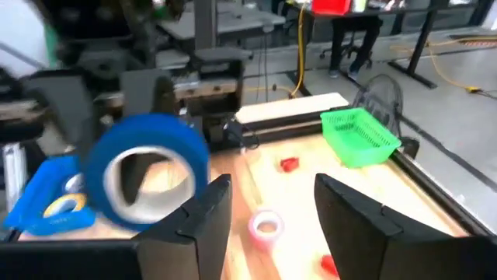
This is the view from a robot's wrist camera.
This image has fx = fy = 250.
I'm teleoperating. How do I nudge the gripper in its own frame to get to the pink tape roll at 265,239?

8 millimetres right, 225 millimetres down and 214 millimetres forward

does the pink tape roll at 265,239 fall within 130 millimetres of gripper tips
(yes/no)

No

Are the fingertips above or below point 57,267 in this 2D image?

Above

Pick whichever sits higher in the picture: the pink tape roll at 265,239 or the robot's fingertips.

The robot's fingertips

